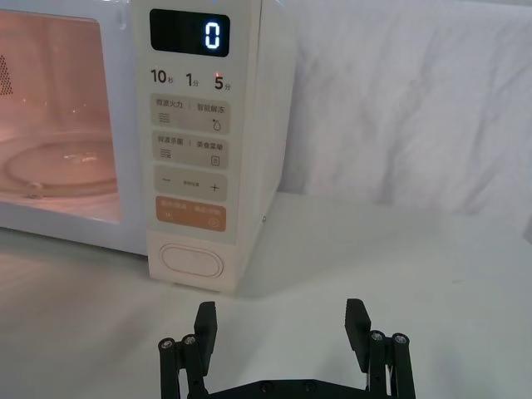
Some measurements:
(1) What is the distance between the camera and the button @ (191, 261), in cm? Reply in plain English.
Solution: Around 28 centimetres.
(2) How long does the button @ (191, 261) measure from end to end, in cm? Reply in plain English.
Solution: Estimated 6 centimetres.
